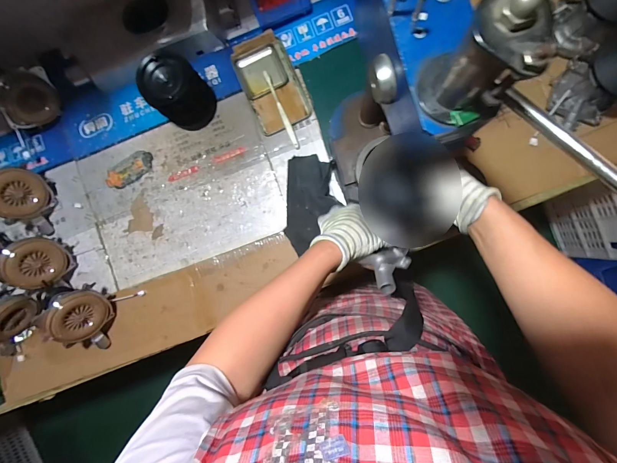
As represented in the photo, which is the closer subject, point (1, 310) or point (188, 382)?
point (188, 382)

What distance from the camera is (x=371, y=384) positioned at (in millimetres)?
232

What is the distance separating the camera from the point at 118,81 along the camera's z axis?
25.92 inches

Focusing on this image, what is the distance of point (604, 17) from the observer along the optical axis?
1.639 feet

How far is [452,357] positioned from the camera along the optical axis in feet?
0.771

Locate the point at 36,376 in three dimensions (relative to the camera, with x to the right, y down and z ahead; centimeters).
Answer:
(-63.5, 33.9, 70.5)

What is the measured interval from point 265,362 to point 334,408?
0.542ft

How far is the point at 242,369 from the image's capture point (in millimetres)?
320

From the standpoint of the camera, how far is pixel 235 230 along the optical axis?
0.660 metres

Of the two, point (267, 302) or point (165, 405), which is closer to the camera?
point (165, 405)

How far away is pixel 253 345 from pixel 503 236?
29.3 centimetres

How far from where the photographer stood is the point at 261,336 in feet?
1.100

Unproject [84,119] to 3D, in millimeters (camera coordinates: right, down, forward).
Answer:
(-511, -257, 689)

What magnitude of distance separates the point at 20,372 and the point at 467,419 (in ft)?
3.106

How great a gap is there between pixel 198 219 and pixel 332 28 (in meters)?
0.506

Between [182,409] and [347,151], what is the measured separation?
1.650ft

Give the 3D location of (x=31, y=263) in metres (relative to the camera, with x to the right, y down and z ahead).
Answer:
(-0.551, 0.064, 0.600)

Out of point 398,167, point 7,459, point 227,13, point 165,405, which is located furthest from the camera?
point 7,459

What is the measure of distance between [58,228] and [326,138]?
2.112ft

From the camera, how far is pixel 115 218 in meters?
0.684

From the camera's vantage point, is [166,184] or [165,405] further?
[166,184]

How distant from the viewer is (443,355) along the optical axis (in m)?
0.236

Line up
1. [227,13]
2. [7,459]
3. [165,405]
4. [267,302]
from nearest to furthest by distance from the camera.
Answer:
[165,405], [267,302], [227,13], [7,459]
